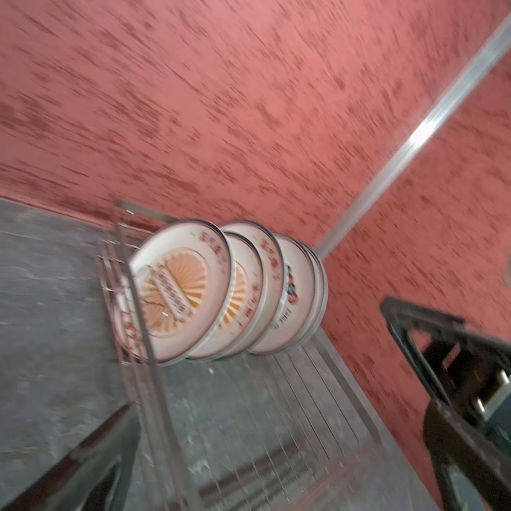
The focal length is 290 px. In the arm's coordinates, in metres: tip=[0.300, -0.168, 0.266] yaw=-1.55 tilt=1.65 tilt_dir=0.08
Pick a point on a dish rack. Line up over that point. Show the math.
Dish rack: pixel (260, 433)
Spot straight below the gripper: below the image
Gap right in the image ≈ 0.167 m
Gap up in the image ≈ 0.235 m
Image right, in the arm's axes = (cos(yaw), sin(yaw)) = (cos(-1.55), sin(-1.55)) = (0.021, -1.000)
Image up, in the arm's axes = (-sin(yaw), cos(yaw)) = (1.000, 0.021)
Move = gap right × image right + gap up × image up = 0.167 × (0.021, -1.000) + 0.235 × (1.000, 0.021) = (0.239, -0.162) m
New position = tip + move = (0.300, -0.168) + (0.239, -0.162) = (0.539, -0.330) m
Distance to move = √(0.239² + (-0.162)²) = 0.289 m
Lined up to begin with (within 0.02 m)? 0.289 ≥ 0.02, so no
